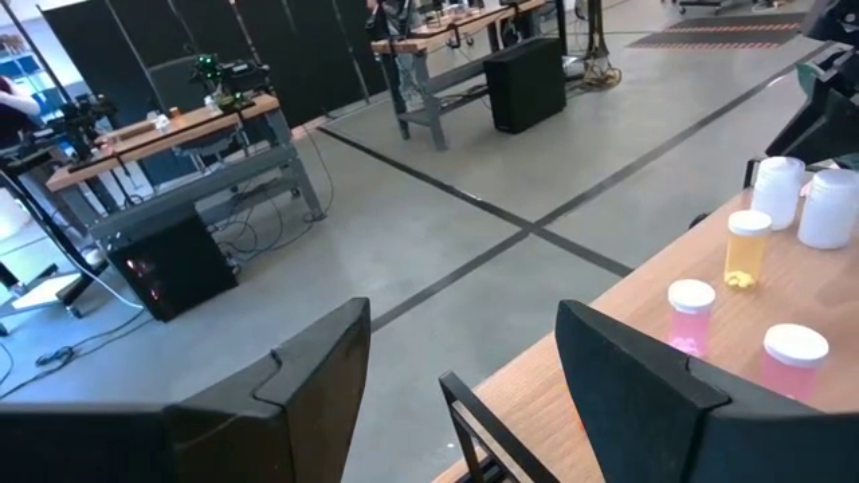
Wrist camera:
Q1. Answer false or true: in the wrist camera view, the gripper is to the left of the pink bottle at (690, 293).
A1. True.

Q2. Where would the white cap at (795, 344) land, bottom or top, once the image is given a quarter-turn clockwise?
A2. Bottom.

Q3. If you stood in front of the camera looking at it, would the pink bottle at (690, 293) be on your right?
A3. No.

